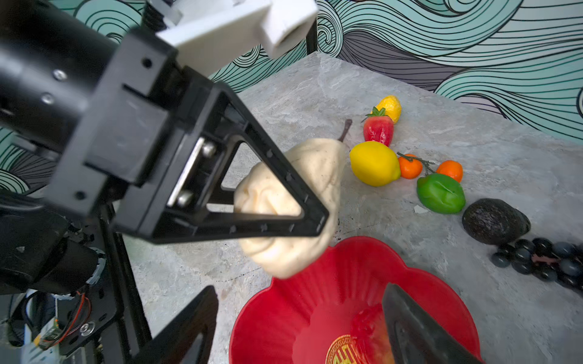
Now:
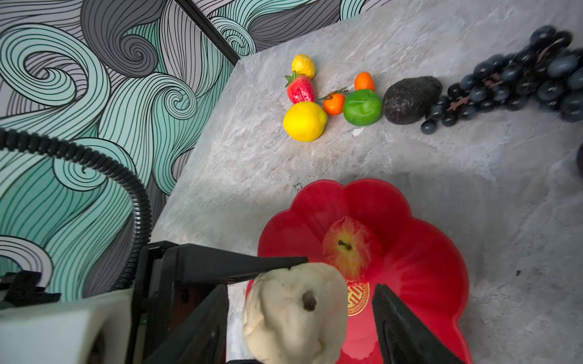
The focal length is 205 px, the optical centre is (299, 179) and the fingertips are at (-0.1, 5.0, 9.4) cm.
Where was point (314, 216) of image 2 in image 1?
[350, 268]
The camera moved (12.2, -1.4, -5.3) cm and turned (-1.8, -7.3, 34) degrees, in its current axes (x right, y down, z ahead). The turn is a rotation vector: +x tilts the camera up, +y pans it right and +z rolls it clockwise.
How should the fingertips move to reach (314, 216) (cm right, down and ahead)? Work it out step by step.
In image 1: (350, 268)
Lens distortion: small
Corrected for the turn = (350, 268) rotated by (1.8, 7.3, -34) degrees = (419, 212)
Parallax in x = 419 − 314 = 105 px
Pixels from centre = 419 − 299 = 120 px
Depth = (focal length × move right − pixels from centre × move ahead) / parallax = (205 × 12.2 − 120 × (-5.3)) / 105 = (2501 − (-636)) / 105 = 3137 / 105 = 29.9 cm
Right of the camera ≈ 2.1 cm
Down from the camera ≈ 5.1 cm
From the fingertips = (right, down, depth) − fingertips = (2.1, 5.1, 29.9) − (-0.1, 5.0, 9.4) = (2.2, 0.1, 20.5) cm
If I closed now, would that point be between the fingertips? no
